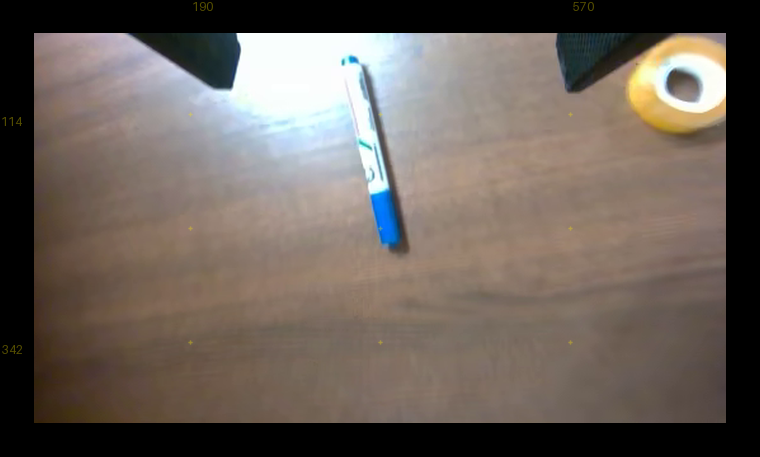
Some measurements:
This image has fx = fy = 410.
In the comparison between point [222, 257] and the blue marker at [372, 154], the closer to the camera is the blue marker at [372, 154].
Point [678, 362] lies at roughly 260 mm from the camera.
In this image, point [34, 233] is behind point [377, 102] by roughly 88 mm.
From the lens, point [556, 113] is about 272 mm away.
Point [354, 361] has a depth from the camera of 317 mm.
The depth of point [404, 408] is 309 mm.
